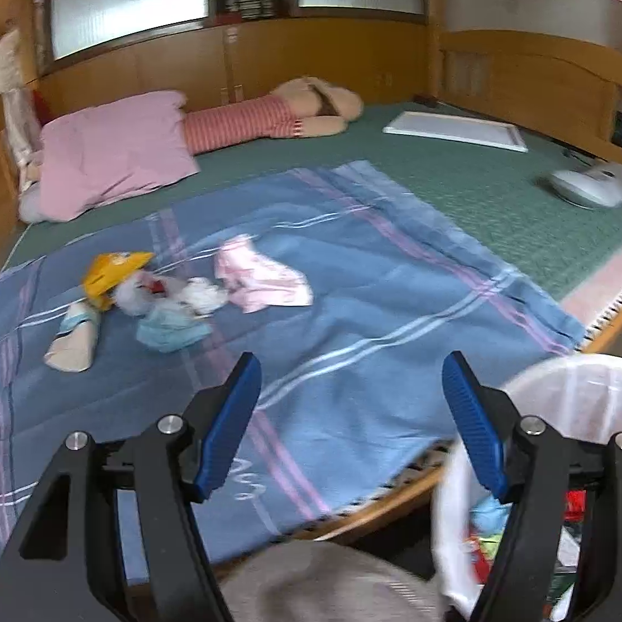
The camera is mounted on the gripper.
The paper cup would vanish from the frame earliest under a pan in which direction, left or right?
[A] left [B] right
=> [B]
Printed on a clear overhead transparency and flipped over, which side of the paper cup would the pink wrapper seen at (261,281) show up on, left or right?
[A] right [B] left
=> [B]
